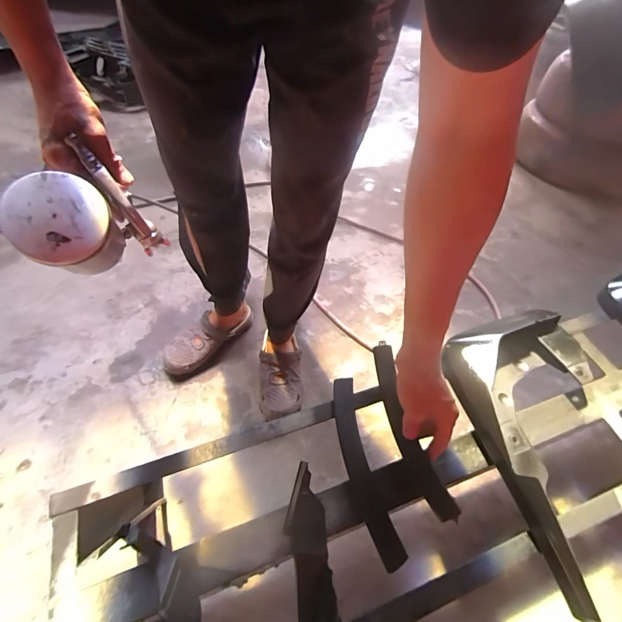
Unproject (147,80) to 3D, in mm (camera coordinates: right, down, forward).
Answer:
(-236, -333, 498)

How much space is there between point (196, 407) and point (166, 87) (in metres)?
0.66

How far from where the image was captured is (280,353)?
2.799 ft

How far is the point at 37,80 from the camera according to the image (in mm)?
364

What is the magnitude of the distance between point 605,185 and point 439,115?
147.3 centimetres

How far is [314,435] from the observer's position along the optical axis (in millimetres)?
824

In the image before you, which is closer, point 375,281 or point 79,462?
point 79,462

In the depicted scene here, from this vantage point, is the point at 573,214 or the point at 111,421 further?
the point at 573,214

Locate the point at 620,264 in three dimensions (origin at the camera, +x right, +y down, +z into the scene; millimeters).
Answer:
(1076, -163, 1198)

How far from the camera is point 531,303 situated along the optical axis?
3.706ft

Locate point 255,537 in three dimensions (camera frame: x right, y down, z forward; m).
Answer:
(-0.067, 0.271, 0.413)

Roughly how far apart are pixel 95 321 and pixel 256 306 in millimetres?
445

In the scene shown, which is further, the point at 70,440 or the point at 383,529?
the point at 70,440

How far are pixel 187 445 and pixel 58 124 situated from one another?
653 mm

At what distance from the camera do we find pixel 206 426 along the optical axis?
80.8 cm

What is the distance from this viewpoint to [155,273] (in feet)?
3.43

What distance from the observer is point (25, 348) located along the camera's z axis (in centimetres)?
88.2

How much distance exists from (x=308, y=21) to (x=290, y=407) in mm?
719

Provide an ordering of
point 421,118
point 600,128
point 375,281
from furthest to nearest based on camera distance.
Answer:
point 600,128
point 375,281
point 421,118

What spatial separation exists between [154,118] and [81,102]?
0.526ft

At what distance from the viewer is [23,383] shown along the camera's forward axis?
849mm

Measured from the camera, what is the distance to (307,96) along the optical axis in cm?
45.0

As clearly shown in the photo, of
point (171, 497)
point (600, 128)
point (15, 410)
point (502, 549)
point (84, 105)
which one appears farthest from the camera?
point (600, 128)
